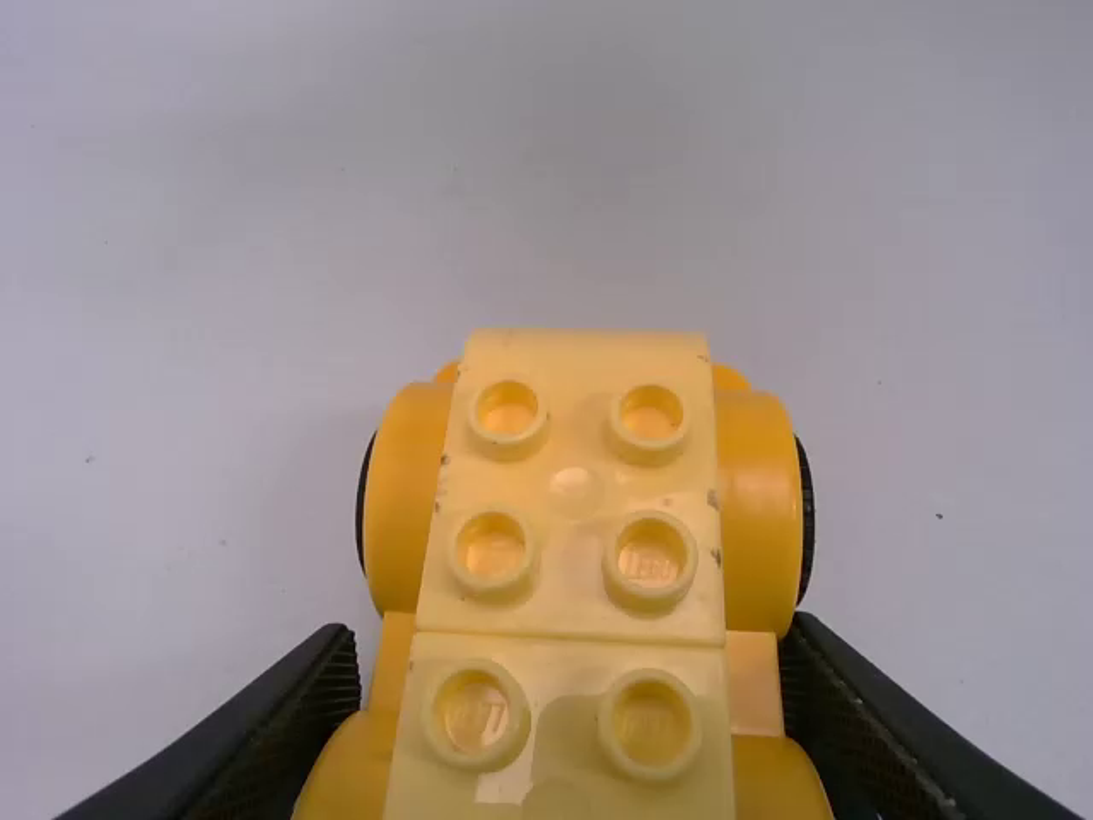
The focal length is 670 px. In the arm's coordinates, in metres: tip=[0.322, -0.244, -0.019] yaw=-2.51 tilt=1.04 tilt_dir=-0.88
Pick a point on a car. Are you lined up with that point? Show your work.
Car: at (572, 564)
Going straight down, the gripper lands at: (564, 658)
Error right in the image: about 0.004 m
Error up in the image: about 0.002 m
Image right, in the arm's axes = (cos(yaw), sin(yaw)) = (cos(-2.51), sin(-2.51)) = (-0.807, -0.590)
Image up, in the arm's axes = (-sin(yaw), cos(yaw)) = (0.590, -0.807)
Move = error right * image right + error up * image up = 0.004 * (-0.807, -0.590) + 0.002 * (0.590, -0.807) = (-0.002, -0.004) m
New position = tip + move = (0.322, -0.244) + (-0.002, -0.004) = (0.320, -0.248) m
Length of the move = sqrt((-0.002)^2 + (-0.004)^2) = 0.004 m
Lined up (within 0.02 m)? 0.004 < 0.02, so yes
